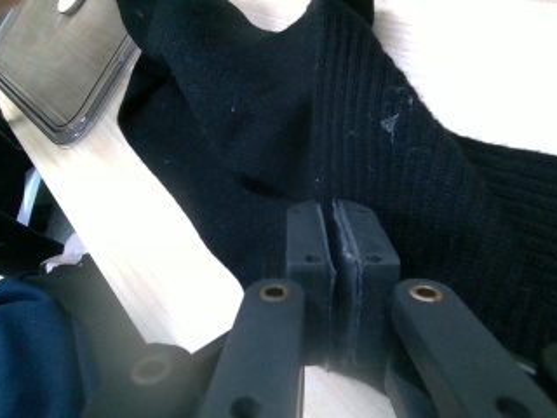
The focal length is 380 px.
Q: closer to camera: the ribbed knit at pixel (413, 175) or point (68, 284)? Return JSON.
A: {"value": "ribbed knit at pixel (413, 175)"}
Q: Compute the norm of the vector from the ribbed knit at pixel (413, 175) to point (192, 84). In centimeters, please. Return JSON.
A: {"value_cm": 11.9}
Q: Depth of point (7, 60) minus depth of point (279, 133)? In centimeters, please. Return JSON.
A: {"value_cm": 23.6}
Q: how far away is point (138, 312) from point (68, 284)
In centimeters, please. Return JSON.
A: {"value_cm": 18.7}
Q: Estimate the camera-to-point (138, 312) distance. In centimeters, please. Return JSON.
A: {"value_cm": 16.6}
